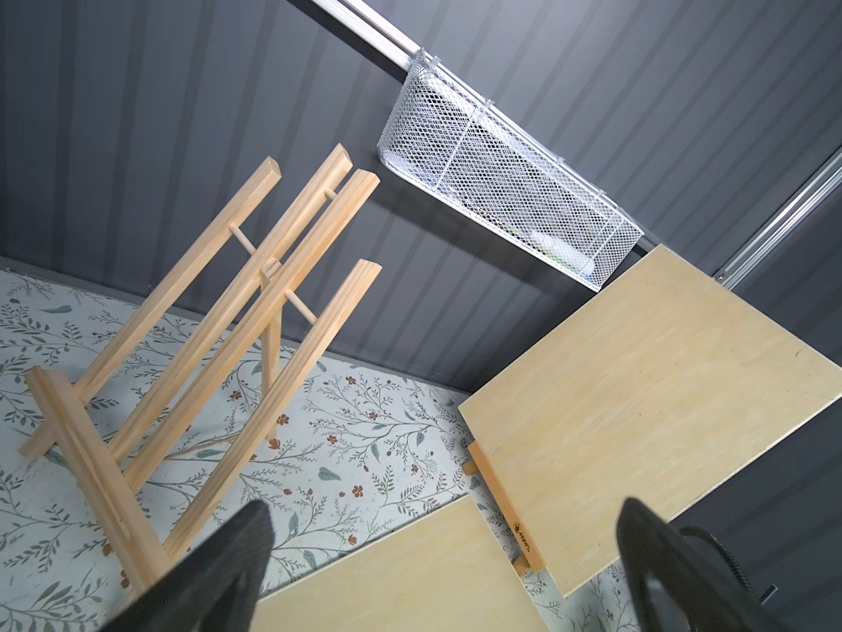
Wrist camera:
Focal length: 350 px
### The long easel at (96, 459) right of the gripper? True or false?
false

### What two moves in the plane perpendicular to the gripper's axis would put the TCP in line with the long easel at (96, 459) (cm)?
left by 28.1 and down by 13.9

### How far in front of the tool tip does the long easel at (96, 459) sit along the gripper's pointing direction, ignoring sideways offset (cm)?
14.5

